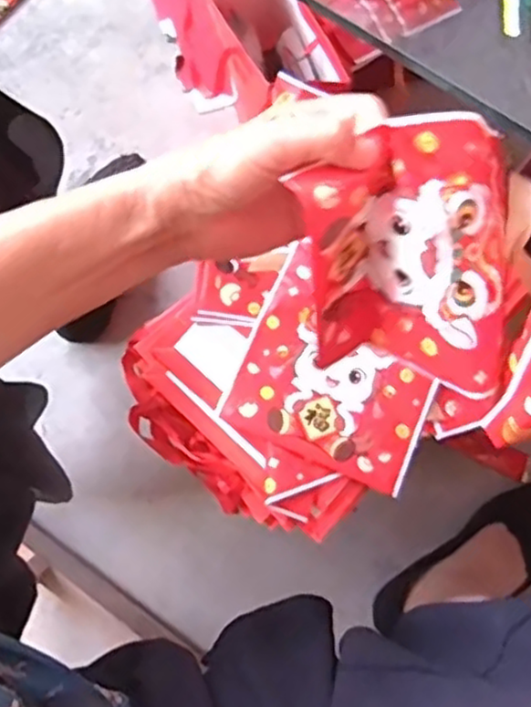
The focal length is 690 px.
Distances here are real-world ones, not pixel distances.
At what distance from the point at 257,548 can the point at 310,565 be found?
0.062m

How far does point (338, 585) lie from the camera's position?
0.778m

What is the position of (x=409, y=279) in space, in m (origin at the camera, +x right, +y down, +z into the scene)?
(0.075, -0.039, 0.364)

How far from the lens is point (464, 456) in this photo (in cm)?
81.7

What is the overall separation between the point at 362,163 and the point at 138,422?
365 mm

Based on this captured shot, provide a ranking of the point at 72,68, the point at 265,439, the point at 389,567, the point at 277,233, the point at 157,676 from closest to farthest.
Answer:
the point at 277,233
the point at 157,676
the point at 265,439
the point at 389,567
the point at 72,68

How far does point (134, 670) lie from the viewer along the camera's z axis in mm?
446

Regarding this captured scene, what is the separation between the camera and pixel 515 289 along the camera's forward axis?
1.328ft

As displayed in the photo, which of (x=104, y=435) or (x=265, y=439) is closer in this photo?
(x=265, y=439)

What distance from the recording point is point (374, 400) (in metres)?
0.544

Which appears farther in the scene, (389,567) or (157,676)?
(389,567)

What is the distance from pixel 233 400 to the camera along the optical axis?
21.03 inches

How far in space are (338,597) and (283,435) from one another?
1.037 ft

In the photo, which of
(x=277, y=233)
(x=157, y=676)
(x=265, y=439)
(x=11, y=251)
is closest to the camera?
(x=11, y=251)

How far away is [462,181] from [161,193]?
0.484ft

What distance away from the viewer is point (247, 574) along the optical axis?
2.535ft

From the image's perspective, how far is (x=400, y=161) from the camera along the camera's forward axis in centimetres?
33.8

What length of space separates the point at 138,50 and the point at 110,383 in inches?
17.74

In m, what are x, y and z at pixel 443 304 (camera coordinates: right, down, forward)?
(0.091, -0.026, 0.355)

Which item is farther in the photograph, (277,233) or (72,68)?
(72,68)

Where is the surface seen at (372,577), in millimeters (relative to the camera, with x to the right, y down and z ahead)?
(116, 240, 777)

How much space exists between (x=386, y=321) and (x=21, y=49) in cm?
74.9

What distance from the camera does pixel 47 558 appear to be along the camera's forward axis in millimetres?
742
